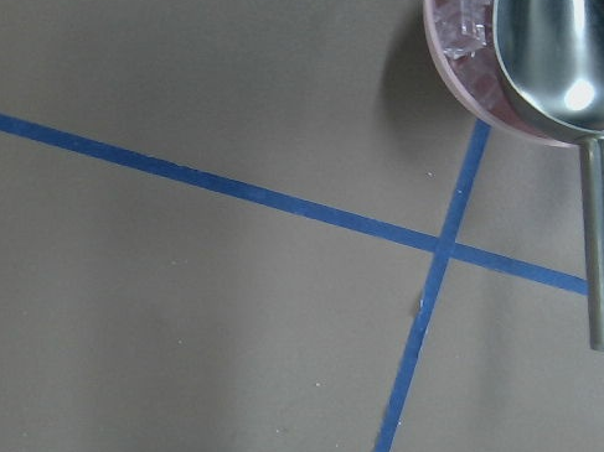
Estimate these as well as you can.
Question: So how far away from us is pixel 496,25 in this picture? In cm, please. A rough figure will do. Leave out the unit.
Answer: 26

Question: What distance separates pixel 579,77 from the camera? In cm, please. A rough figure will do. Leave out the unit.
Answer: 26

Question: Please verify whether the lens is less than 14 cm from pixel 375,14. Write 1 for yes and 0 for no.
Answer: 0

